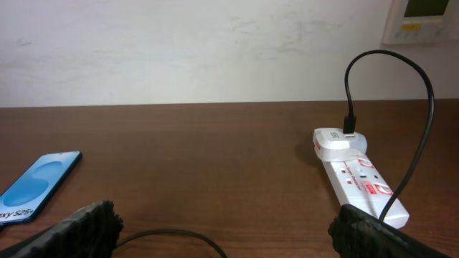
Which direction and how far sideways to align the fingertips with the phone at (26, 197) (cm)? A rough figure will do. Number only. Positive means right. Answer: -30
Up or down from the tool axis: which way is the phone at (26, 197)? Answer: down
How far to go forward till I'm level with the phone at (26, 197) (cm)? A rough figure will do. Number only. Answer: 19
